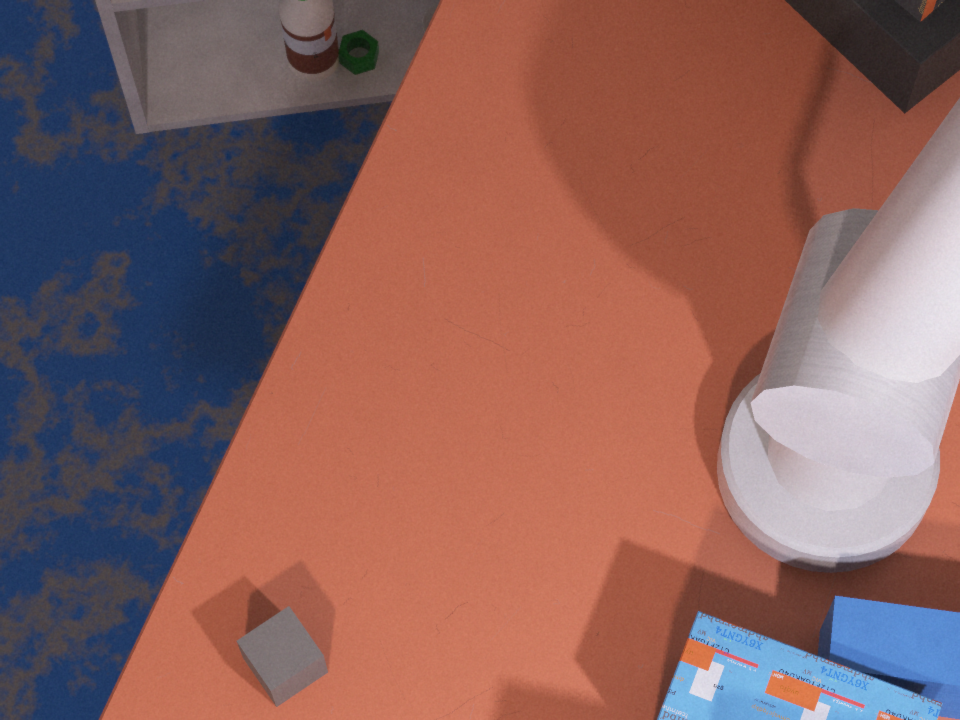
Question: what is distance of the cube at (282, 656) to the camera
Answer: 1.217 meters

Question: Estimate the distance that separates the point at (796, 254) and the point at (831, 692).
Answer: 0.296 meters

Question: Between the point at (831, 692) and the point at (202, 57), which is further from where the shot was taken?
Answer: The point at (202, 57)

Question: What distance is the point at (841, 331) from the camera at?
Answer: 1.064 meters

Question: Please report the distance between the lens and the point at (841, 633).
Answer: 1.189 meters

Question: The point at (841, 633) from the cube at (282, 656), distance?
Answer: 0.296 meters

